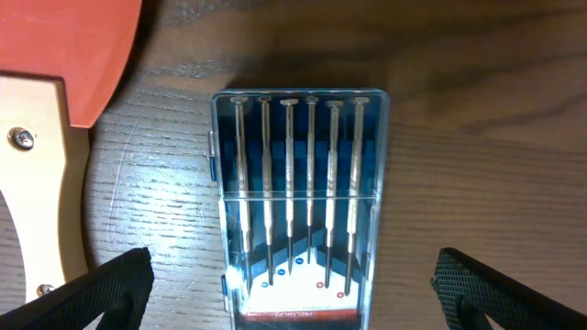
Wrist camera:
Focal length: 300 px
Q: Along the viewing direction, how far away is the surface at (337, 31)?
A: 123 millimetres.
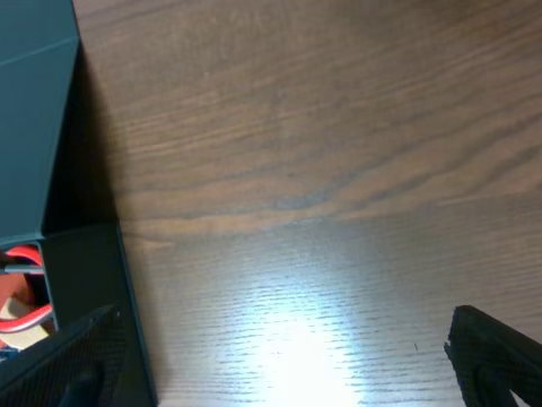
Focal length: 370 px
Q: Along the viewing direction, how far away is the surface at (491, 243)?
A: 253 millimetres.
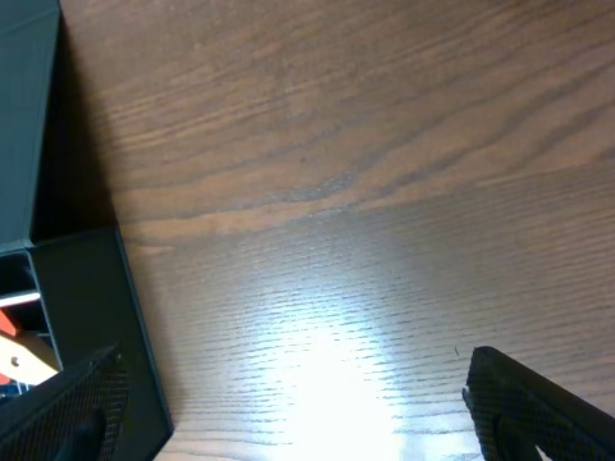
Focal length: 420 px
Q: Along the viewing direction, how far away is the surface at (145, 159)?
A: 305 millimetres.
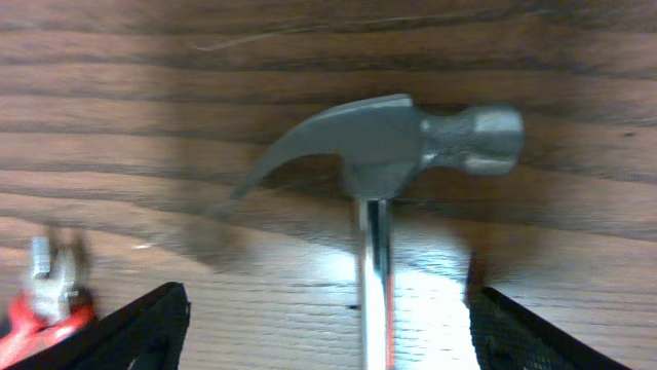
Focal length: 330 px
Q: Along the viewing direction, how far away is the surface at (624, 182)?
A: 82 millimetres.
